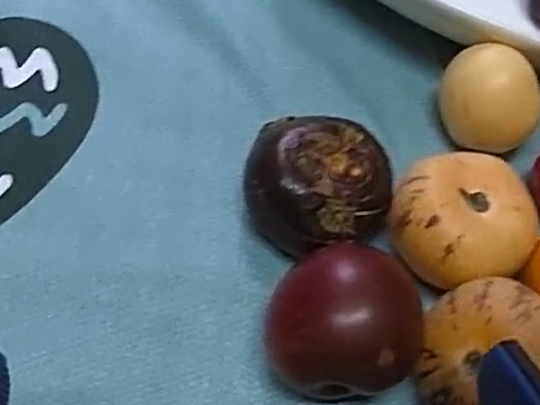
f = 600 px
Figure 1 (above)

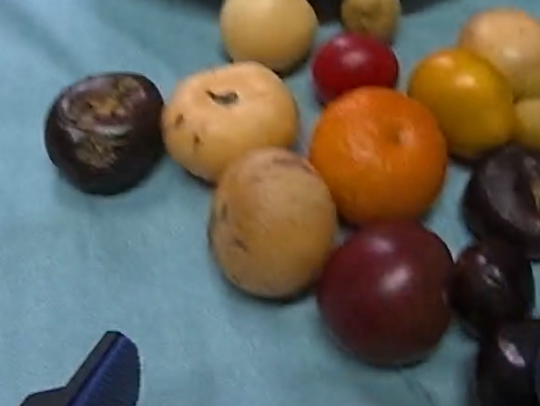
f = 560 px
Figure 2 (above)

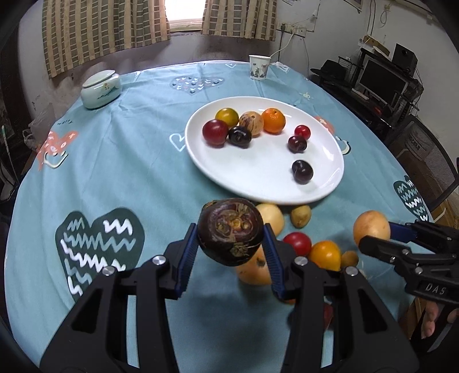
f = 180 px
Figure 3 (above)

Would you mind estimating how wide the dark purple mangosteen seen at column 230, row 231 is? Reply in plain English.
About 1.6 in across.
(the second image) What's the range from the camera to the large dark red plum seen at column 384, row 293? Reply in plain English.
Somewhere near 5.6 in.
